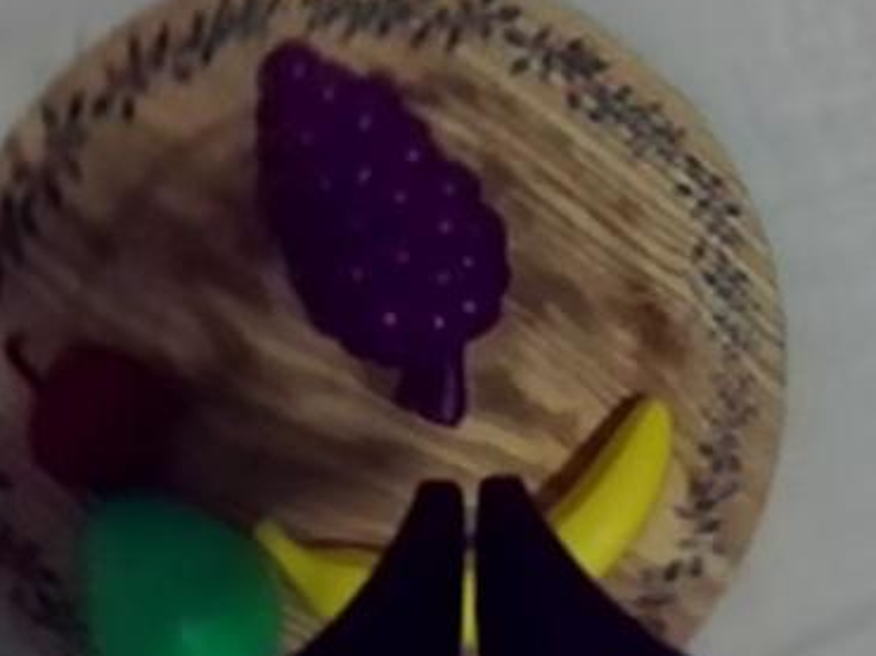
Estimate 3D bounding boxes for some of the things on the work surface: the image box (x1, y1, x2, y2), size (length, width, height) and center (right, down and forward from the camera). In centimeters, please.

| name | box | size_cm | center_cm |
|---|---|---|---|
| dark purple object | [256, 43, 509, 426] | [13.1, 6.6, 5.1] | [-2.3, -3.4, 31.0] |

